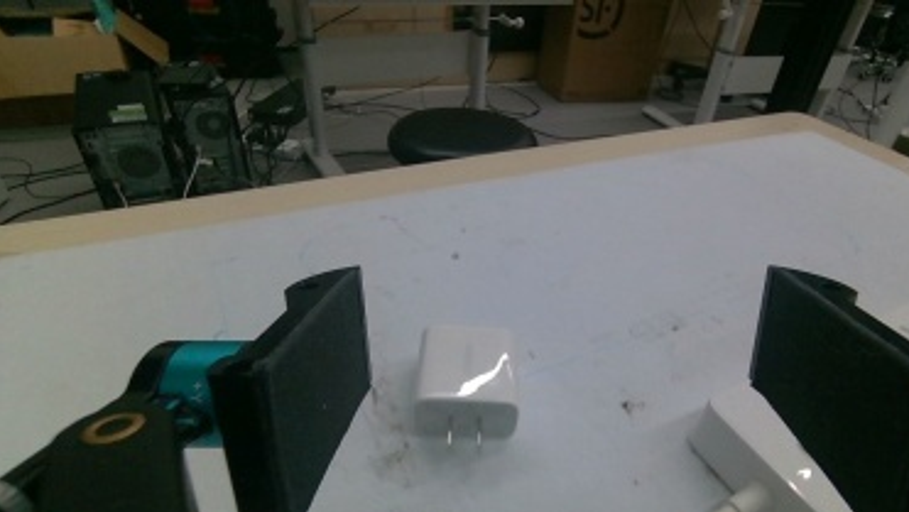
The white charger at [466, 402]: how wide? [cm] 4.3cm
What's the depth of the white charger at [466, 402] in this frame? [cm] 22.9cm
